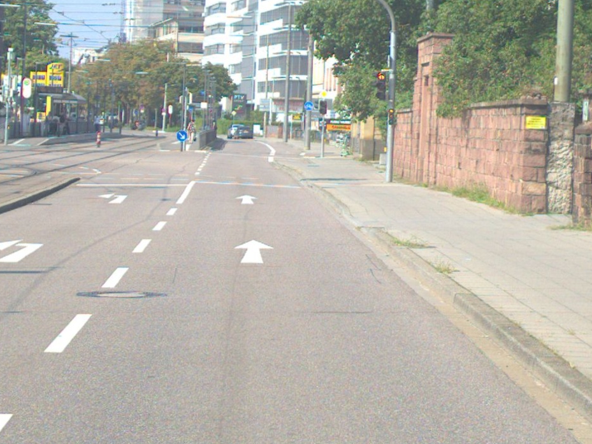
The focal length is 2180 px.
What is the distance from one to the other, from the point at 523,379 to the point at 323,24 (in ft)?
204

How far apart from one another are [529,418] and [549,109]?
2610 centimetres

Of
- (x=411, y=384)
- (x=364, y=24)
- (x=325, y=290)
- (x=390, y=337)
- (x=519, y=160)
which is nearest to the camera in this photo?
(x=411, y=384)

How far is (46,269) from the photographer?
76.8ft

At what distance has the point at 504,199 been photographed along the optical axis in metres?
41.9

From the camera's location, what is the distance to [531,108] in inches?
1527

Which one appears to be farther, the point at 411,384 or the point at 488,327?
the point at 488,327

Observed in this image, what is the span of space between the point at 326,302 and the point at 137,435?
858cm

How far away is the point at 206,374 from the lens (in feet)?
43.6

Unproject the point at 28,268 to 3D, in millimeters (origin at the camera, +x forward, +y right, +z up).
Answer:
(23427, -2870, -496)

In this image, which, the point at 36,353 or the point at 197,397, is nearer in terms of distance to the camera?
the point at 197,397

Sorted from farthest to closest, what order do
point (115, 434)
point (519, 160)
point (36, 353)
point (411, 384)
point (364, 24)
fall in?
point (364, 24), point (519, 160), point (36, 353), point (411, 384), point (115, 434)

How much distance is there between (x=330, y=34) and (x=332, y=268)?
51.1 metres

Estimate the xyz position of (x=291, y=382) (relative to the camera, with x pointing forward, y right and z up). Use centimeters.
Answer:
(1289, -2, -94)

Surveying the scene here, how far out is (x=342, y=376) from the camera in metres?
13.3

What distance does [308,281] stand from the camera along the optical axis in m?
21.7

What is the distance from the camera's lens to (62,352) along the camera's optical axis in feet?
47.7

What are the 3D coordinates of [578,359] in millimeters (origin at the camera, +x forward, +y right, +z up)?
(13457, 1735, -839)

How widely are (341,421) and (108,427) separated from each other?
1.22m

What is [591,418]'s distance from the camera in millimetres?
11399

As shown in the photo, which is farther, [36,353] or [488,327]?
[488,327]

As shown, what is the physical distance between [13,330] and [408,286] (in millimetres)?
5747

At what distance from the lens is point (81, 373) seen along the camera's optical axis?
1335cm
